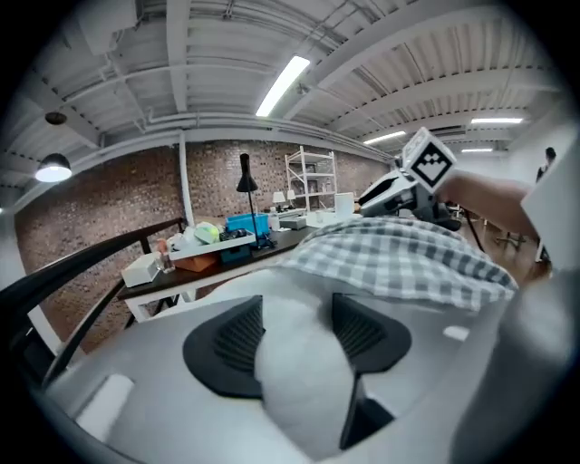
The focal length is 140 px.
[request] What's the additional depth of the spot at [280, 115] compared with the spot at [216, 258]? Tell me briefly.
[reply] 1.74 metres, approximately.
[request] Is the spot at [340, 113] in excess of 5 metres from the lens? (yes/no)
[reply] no
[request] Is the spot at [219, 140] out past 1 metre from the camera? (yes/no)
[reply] yes
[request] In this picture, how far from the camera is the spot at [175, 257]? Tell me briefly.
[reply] 0.44 metres from the camera.
